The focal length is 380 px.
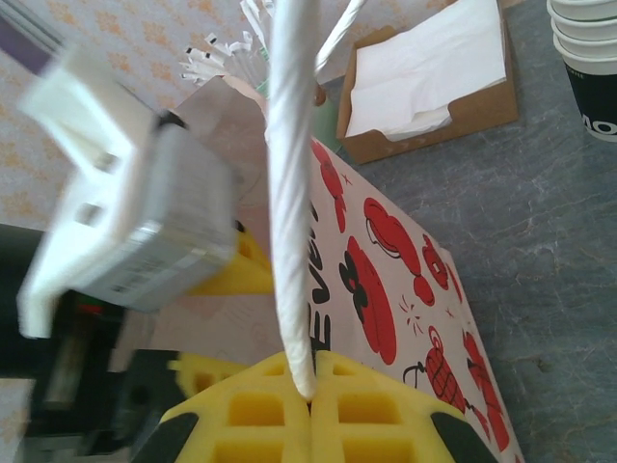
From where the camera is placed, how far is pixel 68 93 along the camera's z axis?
100mm

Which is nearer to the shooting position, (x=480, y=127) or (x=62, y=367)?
(x=62, y=367)

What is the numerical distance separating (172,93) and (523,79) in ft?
2.372

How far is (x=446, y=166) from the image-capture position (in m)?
0.440

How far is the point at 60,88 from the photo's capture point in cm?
10.0

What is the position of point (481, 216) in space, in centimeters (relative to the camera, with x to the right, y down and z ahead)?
(17.2, -1.2, 38.3)

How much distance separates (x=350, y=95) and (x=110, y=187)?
19.22 inches

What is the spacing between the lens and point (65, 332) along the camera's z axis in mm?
127

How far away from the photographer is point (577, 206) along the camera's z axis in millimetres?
332

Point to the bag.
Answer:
(386, 289)

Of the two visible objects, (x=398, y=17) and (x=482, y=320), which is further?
(x=398, y=17)

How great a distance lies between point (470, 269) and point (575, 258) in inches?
3.33

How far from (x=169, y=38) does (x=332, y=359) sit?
80.4 centimetres

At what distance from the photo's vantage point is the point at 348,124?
505 mm

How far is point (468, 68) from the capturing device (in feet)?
1.389

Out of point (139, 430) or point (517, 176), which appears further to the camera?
point (517, 176)

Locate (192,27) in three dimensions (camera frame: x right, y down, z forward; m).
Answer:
(-0.222, -0.371, 0.691)

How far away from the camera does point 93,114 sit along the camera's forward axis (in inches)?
4.03
